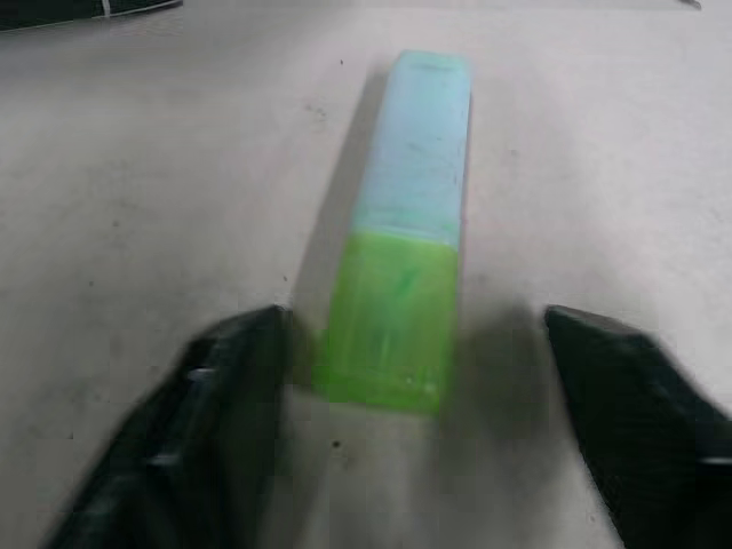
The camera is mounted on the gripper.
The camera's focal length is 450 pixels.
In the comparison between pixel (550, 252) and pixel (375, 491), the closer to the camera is pixel (375, 491).
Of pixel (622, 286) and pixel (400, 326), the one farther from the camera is pixel (622, 286).
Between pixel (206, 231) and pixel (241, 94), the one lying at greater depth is pixel (241, 94).
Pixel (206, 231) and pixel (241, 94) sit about 6 cm from each other.
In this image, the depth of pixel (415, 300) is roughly 9 cm.
